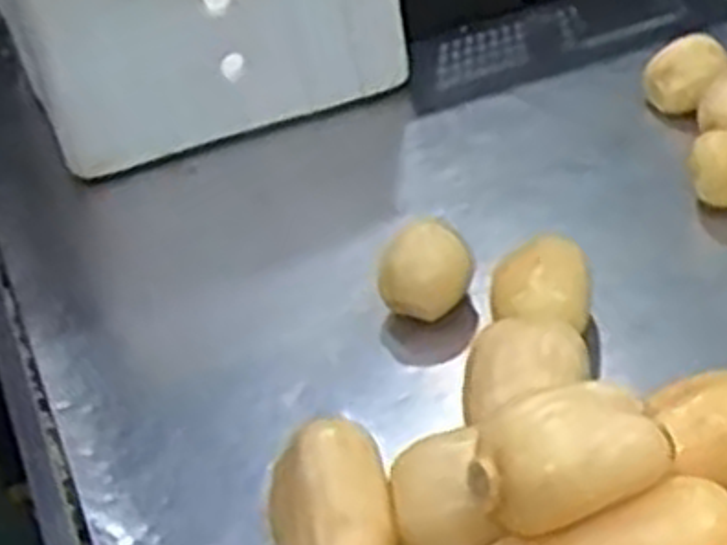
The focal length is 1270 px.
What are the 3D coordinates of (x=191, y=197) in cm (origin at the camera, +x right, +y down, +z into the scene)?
(-16.1, -7.1, 122.7)

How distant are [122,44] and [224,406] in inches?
15.13

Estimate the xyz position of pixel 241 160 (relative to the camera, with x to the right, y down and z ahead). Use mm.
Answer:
(-117, -109, 1251)

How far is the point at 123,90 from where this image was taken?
3.969ft

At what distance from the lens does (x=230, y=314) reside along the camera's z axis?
1.07 meters

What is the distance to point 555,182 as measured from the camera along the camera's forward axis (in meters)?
1.14

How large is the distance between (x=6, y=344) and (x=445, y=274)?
34.6 cm

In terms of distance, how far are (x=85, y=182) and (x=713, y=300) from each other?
61.3 centimetres

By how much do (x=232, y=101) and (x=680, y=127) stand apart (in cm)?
43.4

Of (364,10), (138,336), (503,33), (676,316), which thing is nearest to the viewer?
(676,316)

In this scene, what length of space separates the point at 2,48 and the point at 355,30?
424mm

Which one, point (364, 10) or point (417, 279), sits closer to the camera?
point (417, 279)

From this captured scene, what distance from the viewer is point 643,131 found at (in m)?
1.20

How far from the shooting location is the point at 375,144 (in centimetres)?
121.6

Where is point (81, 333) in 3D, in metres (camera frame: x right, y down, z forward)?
(-0.229, 0.049, 1.074)

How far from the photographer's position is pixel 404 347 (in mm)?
1000

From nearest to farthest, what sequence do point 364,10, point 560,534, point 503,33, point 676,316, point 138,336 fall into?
point 560,534
point 676,316
point 138,336
point 364,10
point 503,33

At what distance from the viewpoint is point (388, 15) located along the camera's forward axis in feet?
4.14

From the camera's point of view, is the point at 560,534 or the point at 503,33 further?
the point at 503,33

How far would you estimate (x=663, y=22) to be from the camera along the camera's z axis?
1.42 metres

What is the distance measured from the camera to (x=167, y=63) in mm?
1211

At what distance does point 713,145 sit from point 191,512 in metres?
0.53

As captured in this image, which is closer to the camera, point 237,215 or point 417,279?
point 417,279
